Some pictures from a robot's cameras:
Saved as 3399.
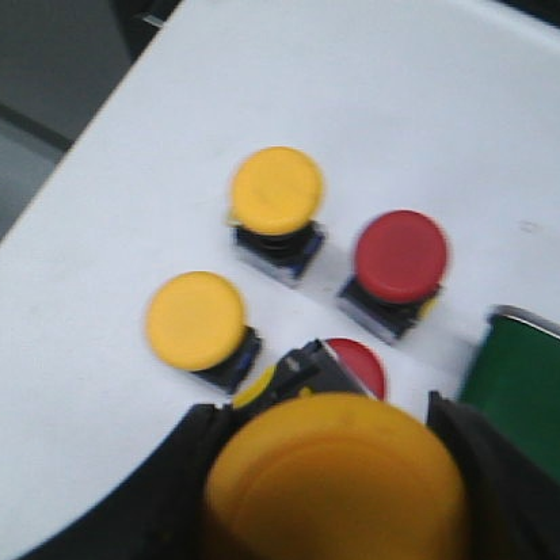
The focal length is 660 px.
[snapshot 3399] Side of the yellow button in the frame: left.
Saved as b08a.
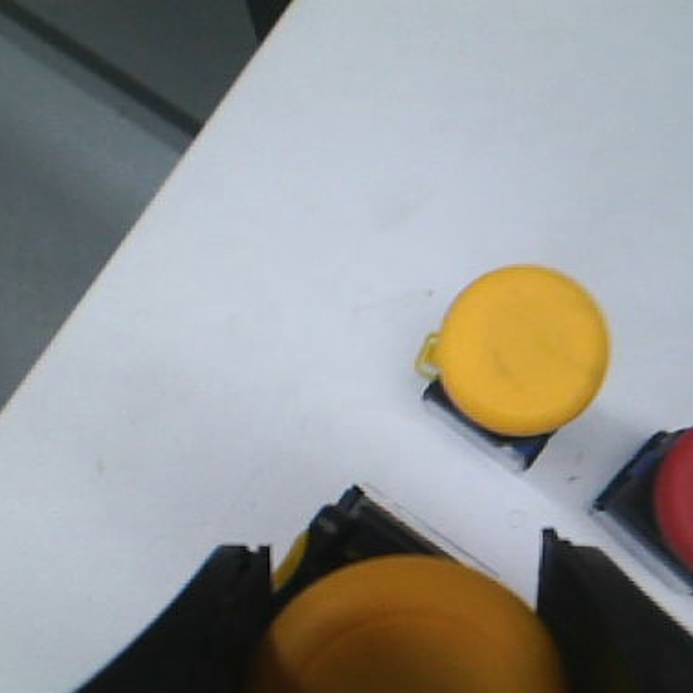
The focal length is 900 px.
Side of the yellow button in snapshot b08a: right.
